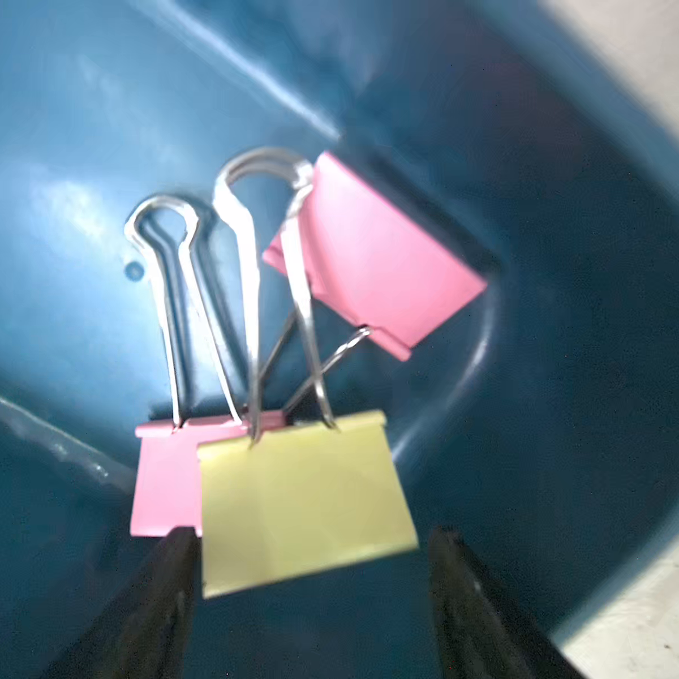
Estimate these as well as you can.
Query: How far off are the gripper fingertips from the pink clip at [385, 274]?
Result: approximately 2.9 in
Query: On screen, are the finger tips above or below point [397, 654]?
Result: above
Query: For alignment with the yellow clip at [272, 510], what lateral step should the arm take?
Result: 0.4 in to the left
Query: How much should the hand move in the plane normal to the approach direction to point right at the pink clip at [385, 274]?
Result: 0.8 in to the right, then 2.1 in up
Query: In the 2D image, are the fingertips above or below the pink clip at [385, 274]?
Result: below
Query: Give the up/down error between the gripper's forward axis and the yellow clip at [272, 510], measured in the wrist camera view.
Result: 0.3 in up
